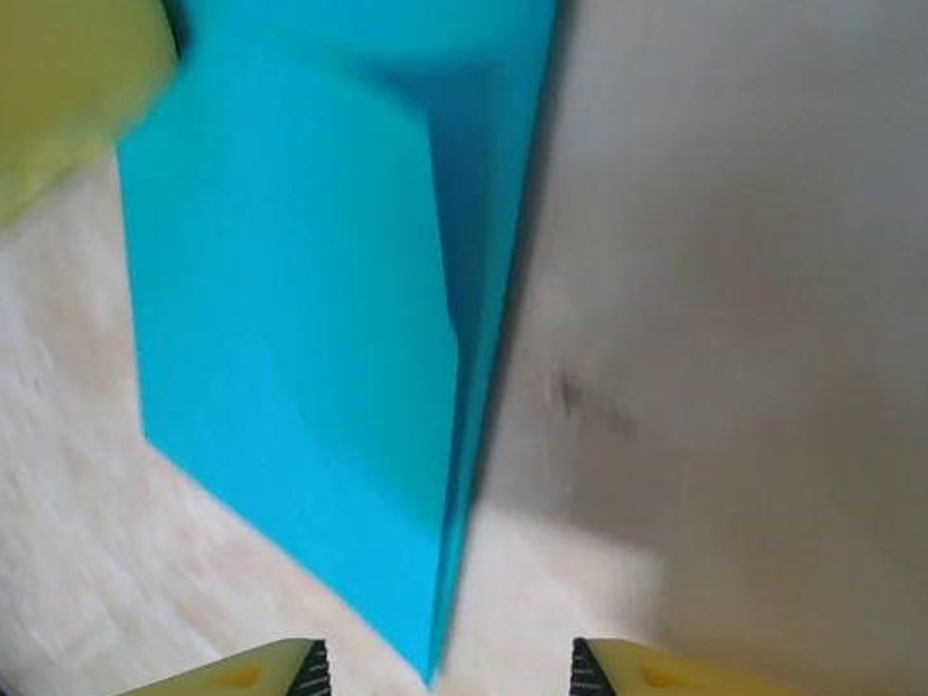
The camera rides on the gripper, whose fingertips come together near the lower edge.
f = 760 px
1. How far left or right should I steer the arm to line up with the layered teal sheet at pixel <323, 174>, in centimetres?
1.8 to the left
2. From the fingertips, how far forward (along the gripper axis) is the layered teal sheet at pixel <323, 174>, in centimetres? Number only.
4.2
